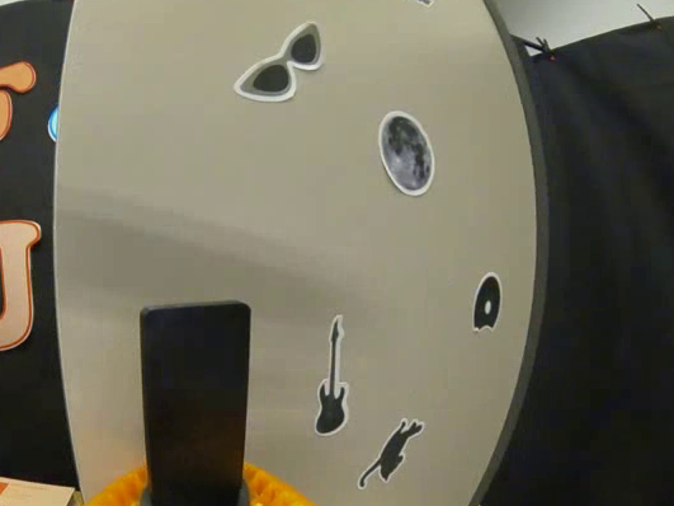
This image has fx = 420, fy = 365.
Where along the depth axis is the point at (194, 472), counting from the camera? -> 10.4 cm.
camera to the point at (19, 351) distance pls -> 53.0 cm.
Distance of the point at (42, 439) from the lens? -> 53.1 cm.
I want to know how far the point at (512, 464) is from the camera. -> 87.7 cm.
